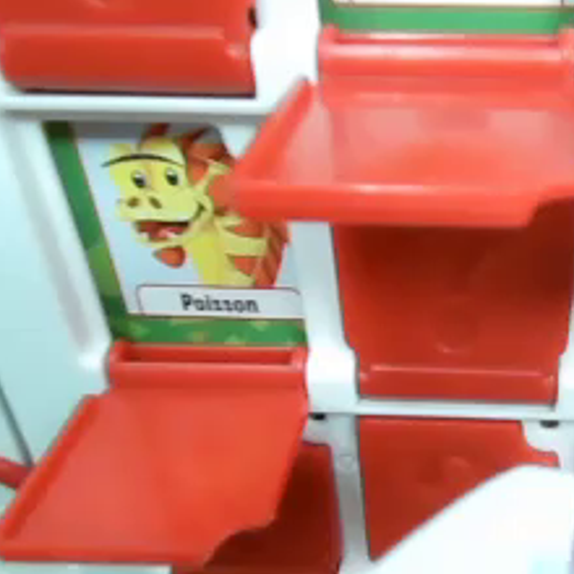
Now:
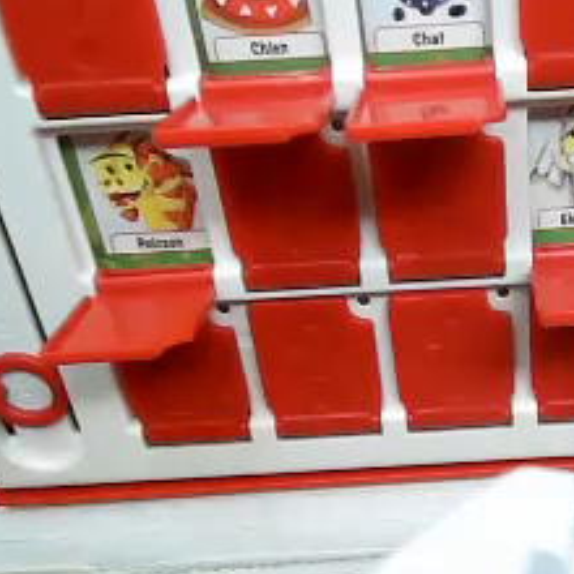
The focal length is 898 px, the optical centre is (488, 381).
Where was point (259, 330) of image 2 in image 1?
[370, 455]
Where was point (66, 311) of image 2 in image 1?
[57, 413]
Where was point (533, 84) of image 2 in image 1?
out of view
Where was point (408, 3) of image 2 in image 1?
out of view
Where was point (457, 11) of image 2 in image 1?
out of view
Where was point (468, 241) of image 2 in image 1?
out of view
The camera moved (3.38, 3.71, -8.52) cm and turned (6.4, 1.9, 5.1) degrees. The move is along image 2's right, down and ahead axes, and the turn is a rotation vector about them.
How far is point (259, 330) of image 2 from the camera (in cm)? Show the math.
In image 1: (370, 455)
Lens distortion: small
Corrected for the turn = (370, 455) rotated by (-6.4, -1.9, -5.1) degrees = (349, 570)
Parallax in y = 570 - 330 = 240 px
Pixels from centre = 570 - 381 = 189 px
Depth = (focal length × move down - pixels from centre × move ahead) / parallax = (898 × 3.71 - 189 × (-8.52)) / 240 = (3331.58 - (-1610.28)) / 240 = 4941.86 / 240 = 20.6 cm
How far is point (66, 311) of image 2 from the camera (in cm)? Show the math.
In image 1: (57, 413)
Lens distortion: small
Corrected for the turn = (57, 413) rotated by (-6.4, -1.9, -5.1) degrees = (23, 556)
Parallax in y = 556 - 311 = 245 px
Pixels from centre = 556 - 381 = 175 px
Depth = (focal length × move down - pixels from centre × move ahead) / parallax = (898 × 3.71 - 175 × (-8.52)) / 245 = (3331.58 - (-1491)) / 245 = 4822.58 / 245 = 19.7 cm
